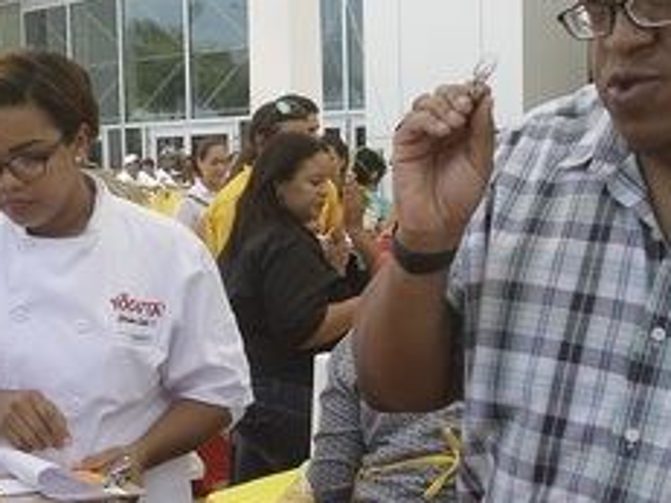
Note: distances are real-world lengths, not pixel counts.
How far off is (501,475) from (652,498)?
0.23m

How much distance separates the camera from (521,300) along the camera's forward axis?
1.98 meters

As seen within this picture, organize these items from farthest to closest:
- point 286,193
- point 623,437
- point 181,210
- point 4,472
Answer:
point 181,210 → point 286,193 → point 4,472 → point 623,437

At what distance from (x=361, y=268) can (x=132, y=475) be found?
354 centimetres

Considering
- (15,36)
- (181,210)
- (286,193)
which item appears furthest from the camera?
(15,36)

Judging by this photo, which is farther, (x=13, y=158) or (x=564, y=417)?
(x=13, y=158)

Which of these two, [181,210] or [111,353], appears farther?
[181,210]

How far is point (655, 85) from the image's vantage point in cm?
182

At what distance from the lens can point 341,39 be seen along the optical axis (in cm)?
1978

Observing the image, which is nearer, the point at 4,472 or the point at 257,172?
the point at 4,472

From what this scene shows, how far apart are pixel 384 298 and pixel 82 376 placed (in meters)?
0.76

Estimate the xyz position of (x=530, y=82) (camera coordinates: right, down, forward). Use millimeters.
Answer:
(2129, -1856, 16216)

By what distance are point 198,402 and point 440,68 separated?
14258 mm

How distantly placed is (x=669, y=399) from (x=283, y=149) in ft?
10.3

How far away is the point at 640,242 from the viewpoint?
1916 millimetres

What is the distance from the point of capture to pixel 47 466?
2267 mm

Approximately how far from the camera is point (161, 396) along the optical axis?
2692mm

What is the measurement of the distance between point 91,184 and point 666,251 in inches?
48.8

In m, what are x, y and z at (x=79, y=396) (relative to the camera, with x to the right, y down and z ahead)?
(-0.47, 0.27, 2.58)

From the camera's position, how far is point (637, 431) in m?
1.84

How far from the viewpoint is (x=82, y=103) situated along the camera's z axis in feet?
8.73

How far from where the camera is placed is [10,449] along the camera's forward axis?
2.44 metres

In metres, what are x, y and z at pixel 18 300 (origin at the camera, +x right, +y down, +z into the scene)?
(-0.60, 0.09, 2.63)
